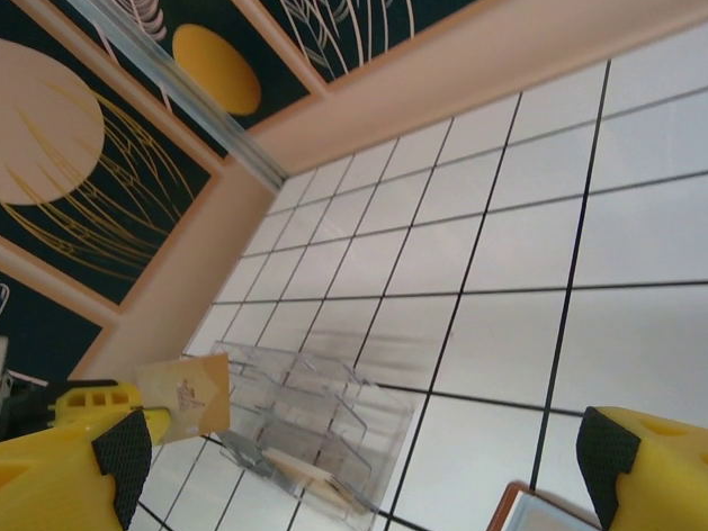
The point at [299, 52] and the point at [503, 288]: which is further from the camera?
Answer: The point at [299, 52].
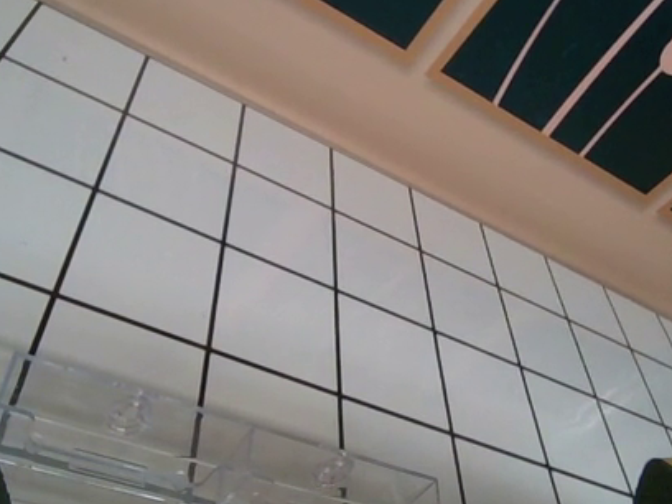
The point at [295, 427] and the point at [430, 130]: which is further from the camera?
Answer: The point at [430, 130].
